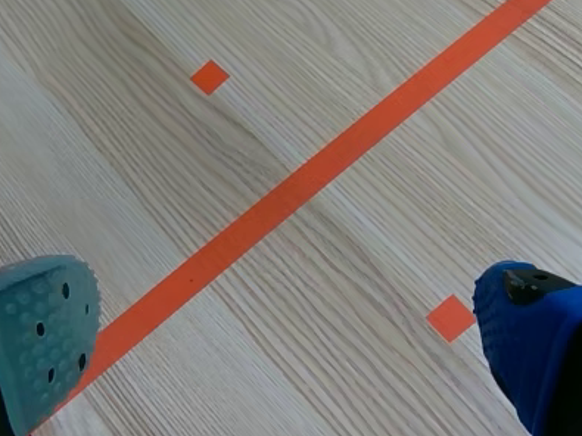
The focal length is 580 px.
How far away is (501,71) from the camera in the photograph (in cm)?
35.9

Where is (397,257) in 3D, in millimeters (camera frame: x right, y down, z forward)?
(60, 22, 320)

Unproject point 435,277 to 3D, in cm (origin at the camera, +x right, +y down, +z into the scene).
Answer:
(8.0, 3.3, 31.2)

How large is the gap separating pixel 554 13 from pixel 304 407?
0.294 m

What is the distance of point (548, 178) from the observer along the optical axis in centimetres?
32.5

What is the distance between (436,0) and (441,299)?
0.678ft

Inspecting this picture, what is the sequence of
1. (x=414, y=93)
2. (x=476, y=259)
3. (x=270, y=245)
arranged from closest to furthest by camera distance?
(x=476, y=259), (x=270, y=245), (x=414, y=93)

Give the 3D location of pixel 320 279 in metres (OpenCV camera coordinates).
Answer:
(0.017, 0.034, 0.322)

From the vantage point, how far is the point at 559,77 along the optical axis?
351 mm

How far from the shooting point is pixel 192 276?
1.096 ft

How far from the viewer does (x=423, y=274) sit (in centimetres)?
31.4

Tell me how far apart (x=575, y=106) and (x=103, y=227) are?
0.963 ft

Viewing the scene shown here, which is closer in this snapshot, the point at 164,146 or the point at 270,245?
the point at 270,245

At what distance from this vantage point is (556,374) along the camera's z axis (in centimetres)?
9.2

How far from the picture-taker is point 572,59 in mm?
355

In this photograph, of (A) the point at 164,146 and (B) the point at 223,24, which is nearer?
(A) the point at 164,146

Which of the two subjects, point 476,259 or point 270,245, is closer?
point 476,259

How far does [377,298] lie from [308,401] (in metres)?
0.067

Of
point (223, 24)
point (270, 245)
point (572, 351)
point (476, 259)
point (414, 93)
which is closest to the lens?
point (572, 351)

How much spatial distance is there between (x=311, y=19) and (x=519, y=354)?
336mm

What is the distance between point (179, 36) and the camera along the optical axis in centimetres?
40.8

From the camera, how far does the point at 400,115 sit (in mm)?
357
